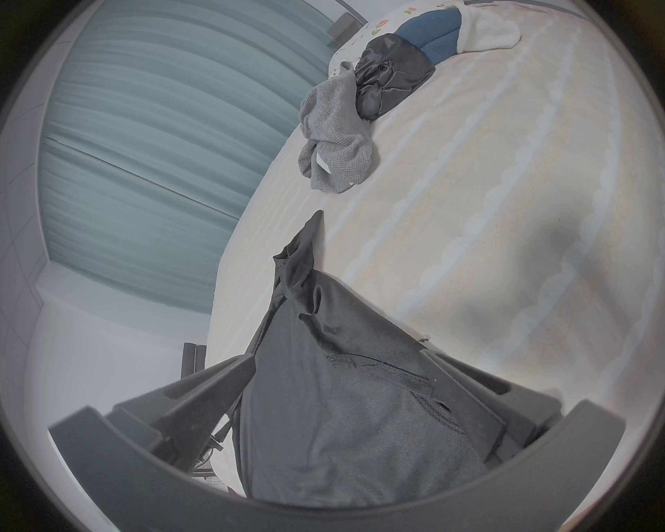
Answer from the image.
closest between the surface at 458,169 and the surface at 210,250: The surface at 458,169.
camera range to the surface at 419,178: 0.172 m.
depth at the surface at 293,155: 0.606 m.
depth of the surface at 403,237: 0.169 m.
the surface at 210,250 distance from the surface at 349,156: 1.798 m.
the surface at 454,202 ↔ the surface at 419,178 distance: 0.055 m.
